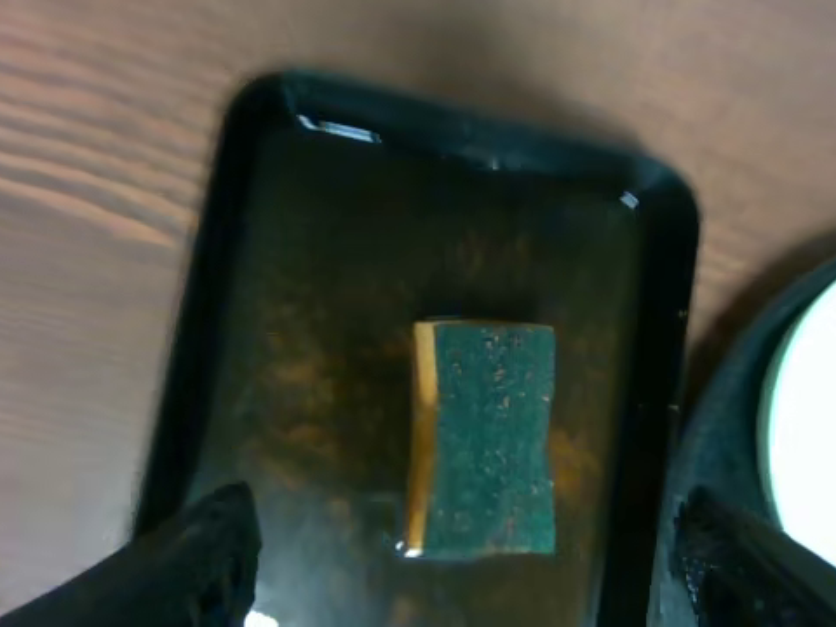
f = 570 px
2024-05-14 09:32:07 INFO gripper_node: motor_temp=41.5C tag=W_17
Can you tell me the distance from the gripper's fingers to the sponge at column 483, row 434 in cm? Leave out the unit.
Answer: 12.0
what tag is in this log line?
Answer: The tag is W_17.
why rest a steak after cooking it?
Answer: So the juices redistribute
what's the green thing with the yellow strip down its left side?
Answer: It looks like a kitchen sponge with a green scouring side.
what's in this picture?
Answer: A wrist-camera view looking down at a dark tray on a wooden surface with a green and yellow sponge-like block in it, part of a round white item at the right, and dark gripper fingers at the bottom.
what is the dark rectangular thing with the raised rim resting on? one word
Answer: Table
